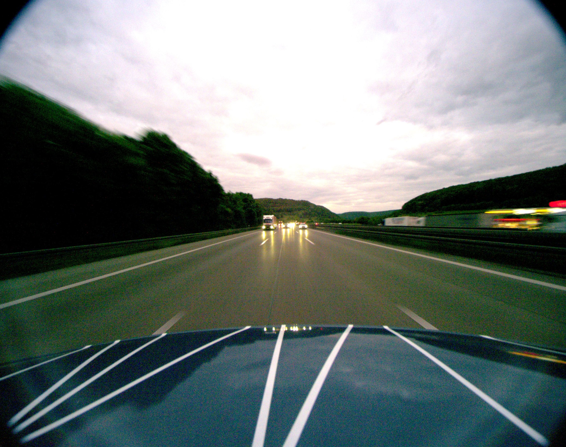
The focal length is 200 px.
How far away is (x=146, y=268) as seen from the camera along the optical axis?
794 centimetres

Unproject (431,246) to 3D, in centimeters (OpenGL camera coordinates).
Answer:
(842, -120, -1136)

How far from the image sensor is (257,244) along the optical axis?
616 inches

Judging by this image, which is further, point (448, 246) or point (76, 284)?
point (448, 246)

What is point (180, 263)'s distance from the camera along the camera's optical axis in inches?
343

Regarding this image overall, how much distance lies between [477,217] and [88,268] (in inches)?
1937

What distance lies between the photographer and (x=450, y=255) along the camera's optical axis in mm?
9046

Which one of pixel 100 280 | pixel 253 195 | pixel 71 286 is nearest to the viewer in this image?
pixel 71 286

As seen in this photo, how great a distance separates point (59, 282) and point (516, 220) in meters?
103

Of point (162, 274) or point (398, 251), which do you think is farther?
point (398, 251)

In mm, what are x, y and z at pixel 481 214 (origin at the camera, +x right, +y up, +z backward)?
(33334, 1965, -33582)

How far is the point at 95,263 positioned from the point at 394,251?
47.5 feet

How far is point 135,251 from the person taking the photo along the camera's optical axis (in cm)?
1237

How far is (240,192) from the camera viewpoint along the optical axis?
66137 mm

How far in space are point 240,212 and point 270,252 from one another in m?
45.0

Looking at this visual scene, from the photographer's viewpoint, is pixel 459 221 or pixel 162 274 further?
pixel 459 221

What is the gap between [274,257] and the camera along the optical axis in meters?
9.70

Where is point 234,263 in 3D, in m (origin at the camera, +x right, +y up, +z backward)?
(-2.13, -1.61, -8.46)

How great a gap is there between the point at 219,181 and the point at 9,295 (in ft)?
98.2

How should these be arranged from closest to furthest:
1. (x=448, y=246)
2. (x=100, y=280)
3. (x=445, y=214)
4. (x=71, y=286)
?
1. (x=71, y=286)
2. (x=100, y=280)
3. (x=448, y=246)
4. (x=445, y=214)

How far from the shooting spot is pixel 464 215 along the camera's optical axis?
37.0 meters

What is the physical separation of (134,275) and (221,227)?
33.2 metres

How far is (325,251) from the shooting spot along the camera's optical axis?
11.1 meters
